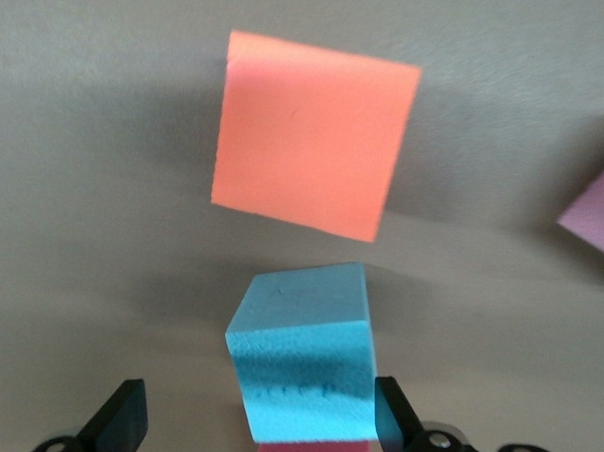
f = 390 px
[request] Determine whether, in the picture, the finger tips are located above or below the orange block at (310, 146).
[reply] Below.
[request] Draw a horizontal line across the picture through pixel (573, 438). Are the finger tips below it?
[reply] No.
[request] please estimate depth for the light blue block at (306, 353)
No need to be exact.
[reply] 151 mm.
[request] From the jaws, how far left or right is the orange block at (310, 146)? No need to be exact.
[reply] Right by 18 mm.
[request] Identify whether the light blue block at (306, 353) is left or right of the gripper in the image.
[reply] Right.
